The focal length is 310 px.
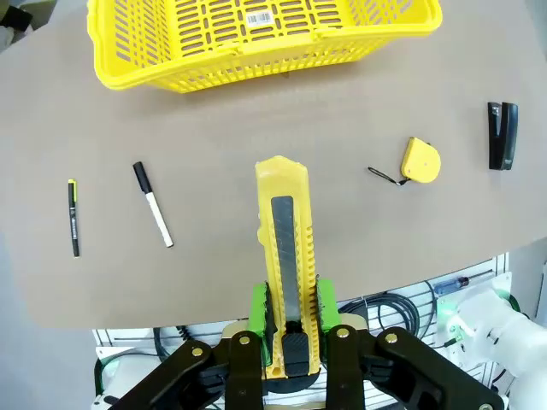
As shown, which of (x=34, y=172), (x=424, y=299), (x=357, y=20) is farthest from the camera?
(x=424, y=299)

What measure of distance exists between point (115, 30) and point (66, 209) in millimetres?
326

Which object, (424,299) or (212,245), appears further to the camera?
(424,299)

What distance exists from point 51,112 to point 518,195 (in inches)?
34.21

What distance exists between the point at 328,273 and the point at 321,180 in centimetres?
14.4

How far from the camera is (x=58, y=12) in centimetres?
38.7

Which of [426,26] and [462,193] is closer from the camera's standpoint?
[426,26]

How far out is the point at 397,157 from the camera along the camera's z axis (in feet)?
1.461

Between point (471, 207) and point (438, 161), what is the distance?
0.117 metres

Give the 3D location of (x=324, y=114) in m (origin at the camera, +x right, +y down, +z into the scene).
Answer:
(0.070, -0.153, 0.434)

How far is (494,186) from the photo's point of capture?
45.6 centimetres

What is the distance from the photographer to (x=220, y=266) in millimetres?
464

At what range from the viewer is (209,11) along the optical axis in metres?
0.400

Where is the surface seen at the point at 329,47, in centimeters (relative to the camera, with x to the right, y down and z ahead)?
(5.5, -18.0, 28.8)

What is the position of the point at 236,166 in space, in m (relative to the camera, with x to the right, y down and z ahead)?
(-0.059, -0.075, 0.442)

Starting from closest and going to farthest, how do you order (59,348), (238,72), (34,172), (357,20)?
(238,72) → (357,20) → (34,172) → (59,348)

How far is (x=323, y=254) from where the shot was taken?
0.465 metres

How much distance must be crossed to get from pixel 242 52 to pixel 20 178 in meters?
0.494

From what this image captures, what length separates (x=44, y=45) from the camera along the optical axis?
0.397 m

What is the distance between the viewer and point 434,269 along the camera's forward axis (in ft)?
1.558

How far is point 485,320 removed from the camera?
1.733ft

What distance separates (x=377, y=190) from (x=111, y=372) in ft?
2.400

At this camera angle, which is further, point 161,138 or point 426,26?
point 161,138
